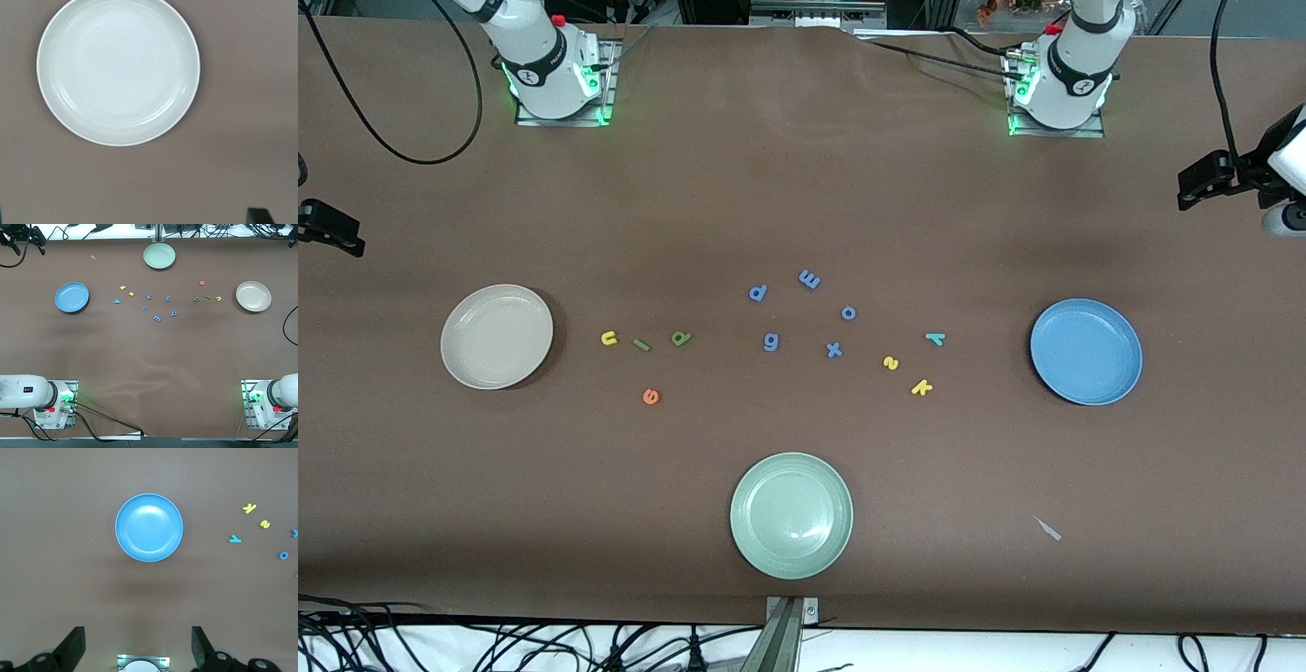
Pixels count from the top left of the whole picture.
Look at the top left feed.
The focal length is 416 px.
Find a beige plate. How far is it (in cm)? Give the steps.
Location: (118, 66)
Edges: (60, 8), (175, 123)
Apparent size = √((175 − 60)² + (123 − 8)²) = 163 px
Real size ≈ 20.0 cm
Depth = focal length × real size / apparent size = 416 × 20.0 / 163 = 51.0 cm
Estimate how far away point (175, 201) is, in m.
0.563
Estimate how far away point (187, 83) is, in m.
0.517
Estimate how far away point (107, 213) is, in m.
0.566
